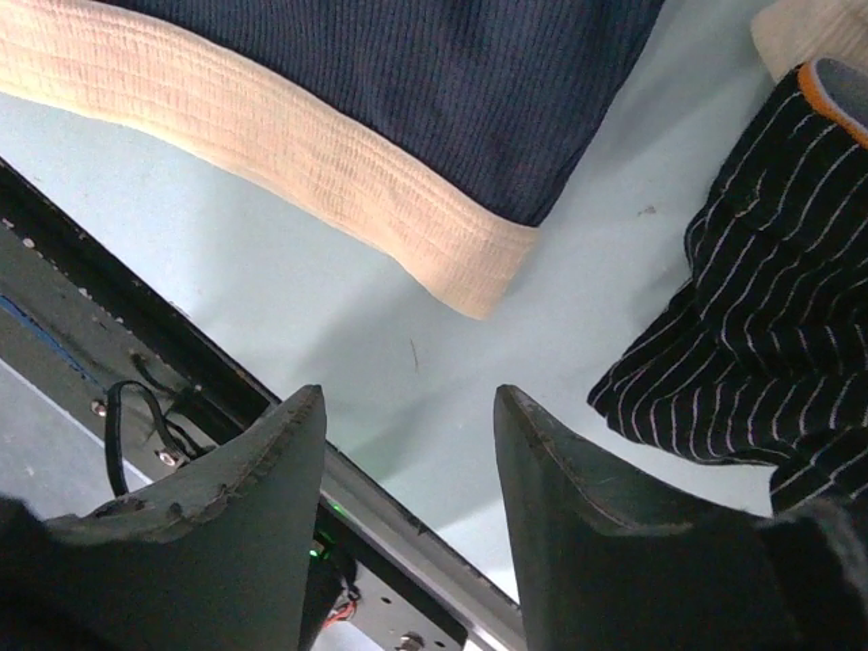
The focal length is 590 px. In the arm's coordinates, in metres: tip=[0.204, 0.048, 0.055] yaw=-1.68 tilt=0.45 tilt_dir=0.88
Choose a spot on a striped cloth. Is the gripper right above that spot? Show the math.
Striped cloth: at (800, 369)
Spot straight below the gripper: (458, 313)
Error right in the image ≈ 0.083 m
Error up in the image ≈ 0.023 m (as if seen from straight overhead; perspective puts the point's pixel below the landing spot)
Image right, in the arm's axes = (cos(yaw), sin(yaw)) = (cos(-1.68), sin(-1.68)) = (-0.109, -0.994)
Image up, in the arm's axes = (-sin(yaw), cos(yaw)) = (0.994, -0.109)
Move = error right × image right + error up × image up = 0.083 × (-0.109, -0.994) + 0.023 × (0.994, -0.109) = (0.014, -0.085) m
Target = tip + move = (0.204, 0.048) + (0.014, -0.085) = (0.218, -0.037) m
Distance to move = √(0.014² + (-0.085)²) = 0.086 m
Lined up (within 0.02 m)? 0.086 ≥ 0.02, so no
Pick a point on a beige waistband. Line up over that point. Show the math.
Beige waistband: at (77, 54)
Spot straight below the gripper: (458, 313)
Error right in the image ≈ -0.117 m
Error up in the image ≈ 0.066 m
Image right, in the arm's axes = (cos(yaw), sin(yaw)) = (cos(-1.68), sin(-1.68)) = (-0.109, -0.994)
Image up, in the arm's axes = (-sin(yaw), cos(yaw)) = (0.994, -0.109)
Move = error right × image right + error up × image up = -0.117 × (-0.109, -0.994) + 0.066 × (0.994, -0.109) = (0.078, 0.109) m
Target = tip + move = (0.204, 0.048) + (0.078, 0.109) = (0.282, 0.157) m
Distance to move = √(0.078² + 0.109²) = 0.134 m
Already lined up (within 0.02 m)? 0.134 ≥ 0.02, so no
